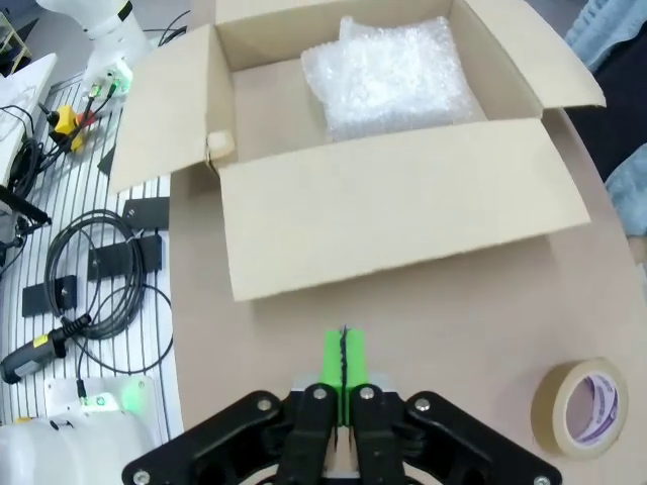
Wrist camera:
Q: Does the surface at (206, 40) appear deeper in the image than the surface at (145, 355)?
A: No
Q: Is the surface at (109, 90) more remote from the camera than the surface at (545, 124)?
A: Yes
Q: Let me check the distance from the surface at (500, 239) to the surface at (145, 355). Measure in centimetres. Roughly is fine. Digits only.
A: 52
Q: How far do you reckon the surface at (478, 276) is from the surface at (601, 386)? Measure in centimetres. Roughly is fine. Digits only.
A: 20
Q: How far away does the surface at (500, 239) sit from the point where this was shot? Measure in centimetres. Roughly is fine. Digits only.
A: 28
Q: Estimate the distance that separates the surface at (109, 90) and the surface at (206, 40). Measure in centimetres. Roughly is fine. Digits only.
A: 43
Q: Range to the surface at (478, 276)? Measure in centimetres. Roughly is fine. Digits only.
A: 37
